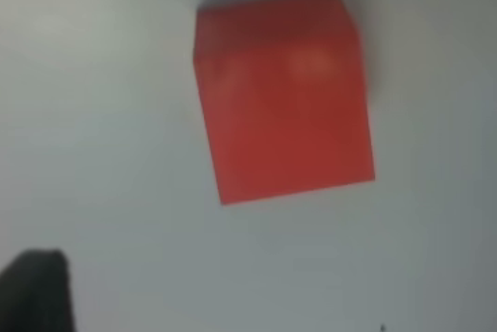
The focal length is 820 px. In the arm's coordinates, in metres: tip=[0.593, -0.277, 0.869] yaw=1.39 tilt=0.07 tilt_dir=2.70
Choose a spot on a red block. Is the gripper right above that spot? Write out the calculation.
Red block: at (279, 62)
Going straight down, the gripper lands at: (259, 99)
Gap right in the picture ≈ 0.004 m
Gap up in the picture ≈ 0.009 m
Picture right, in the arm's axes = (cos(yaw), sin(yaw)) = (cos(1.39), sin(1.39)) = (0.180, 0.984)
Picture up, in the arm's axes = (-sin(yaw), cos(yaw)) = (-0.984, 0.180)
Move = gap right × picture right + gap up × picture up = 0.004 × (0.180, 0.984) + 0.009 × (-0.984, 0.180) = (-0.008, 0.006) m
Target = tip + move = (0.593, -0.277) + (-0.008, 0.006) = (0.585, -0.271) m
Distance to move = √((-0.008)² + 0.006²) = 0.010 m
Lined up (within 0.02 m)? 0.010 < 0.02, so yes
